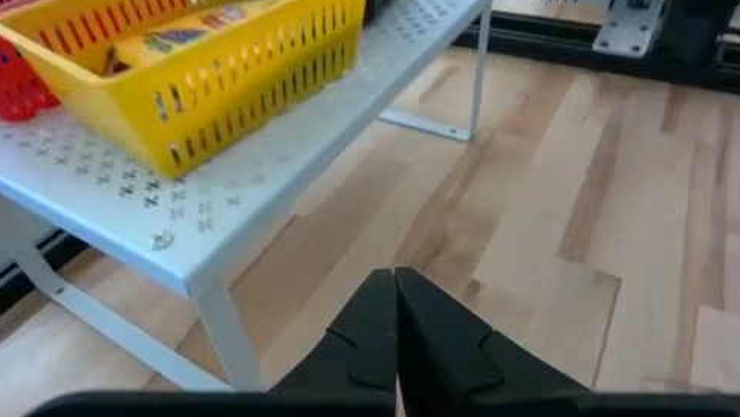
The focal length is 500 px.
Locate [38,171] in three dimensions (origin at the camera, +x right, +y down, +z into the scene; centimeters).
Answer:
(-15.4, -1.7, 22.2)

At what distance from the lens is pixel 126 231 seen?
0.19 meters

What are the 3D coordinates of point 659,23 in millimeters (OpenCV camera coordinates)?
(296, -189, 512)

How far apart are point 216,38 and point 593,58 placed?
0.45 meters

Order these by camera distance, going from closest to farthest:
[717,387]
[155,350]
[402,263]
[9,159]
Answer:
[9,159] → [717,387] → [155,350] → [402,263]

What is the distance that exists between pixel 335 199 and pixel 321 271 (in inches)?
2.97

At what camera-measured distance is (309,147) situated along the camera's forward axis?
223 millimetres

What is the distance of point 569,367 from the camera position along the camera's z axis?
286mm

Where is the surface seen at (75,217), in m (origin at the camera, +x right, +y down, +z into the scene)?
(-0.122, 0.004, 0.198)

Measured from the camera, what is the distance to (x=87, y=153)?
22.9cm

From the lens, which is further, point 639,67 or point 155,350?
point 639,67

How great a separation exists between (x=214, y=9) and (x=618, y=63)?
0.42 m

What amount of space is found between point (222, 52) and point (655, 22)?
19.70 inches

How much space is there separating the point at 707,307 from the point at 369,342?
31.9 centimetres

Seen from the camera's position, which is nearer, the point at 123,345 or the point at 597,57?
the point at 123,345

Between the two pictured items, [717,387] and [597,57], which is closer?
[717,387]

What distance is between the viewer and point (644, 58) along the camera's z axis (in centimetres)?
50.4

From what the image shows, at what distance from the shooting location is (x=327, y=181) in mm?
423

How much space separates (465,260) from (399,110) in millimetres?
203

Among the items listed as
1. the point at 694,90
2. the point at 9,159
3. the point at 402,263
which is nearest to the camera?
the point at 9,159

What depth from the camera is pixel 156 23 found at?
258 mm

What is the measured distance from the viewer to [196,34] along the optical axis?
0.25 meters

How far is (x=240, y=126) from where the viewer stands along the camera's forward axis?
22.4 centimetres
